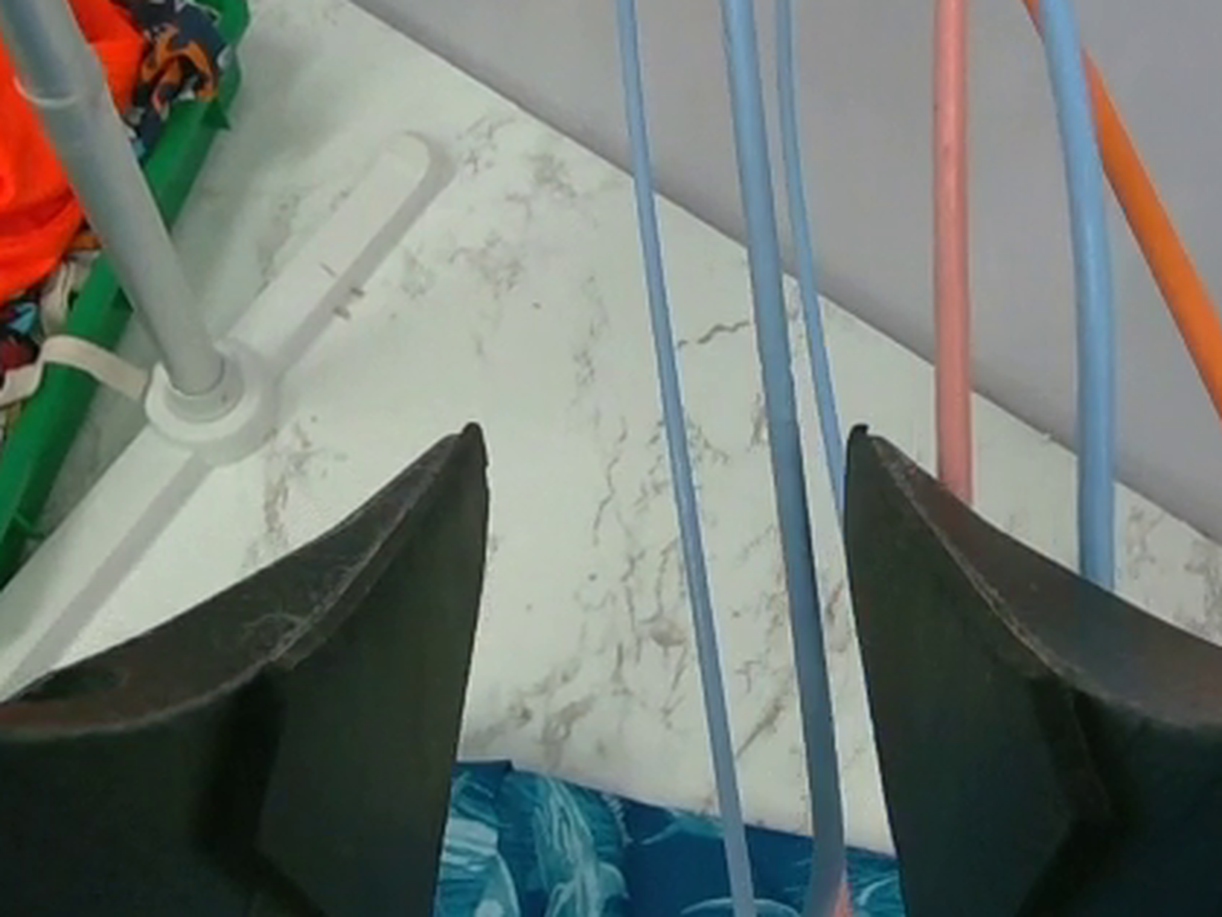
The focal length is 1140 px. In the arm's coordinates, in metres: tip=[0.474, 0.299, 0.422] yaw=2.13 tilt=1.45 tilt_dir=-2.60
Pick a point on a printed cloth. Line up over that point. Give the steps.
Printed cloth: at (577, 895)
Spot straight below the gripper: (563, 859)
Error right in the image ≈ 0.006 m
Error up in the image ≈ -0.013 m
Image right, in the arm's axes = (cos(yaw), sin(yaw)) = (cos(2.13), sin(2.13)) = (-0.531, 0.848)
Image up, in the arm's axes = (-sin(yaw), cos(yaw)) = (-0.848, -0.531)
Move = error right × image right + error up × image up = 0.006 × (-0.531, 0.848) + (-0.013) × (-0.848, -0.531) = (0.008, 0.012) m
Target = tip + move = (0.474, 0.299) + (0.008, 0.012) = (0.482, 0.311) m
Distance to move = √(0.008² + 0.012²) = 0.014 m
Already lined up (within 0.02 m)? 0.014 < 0.02, so yes
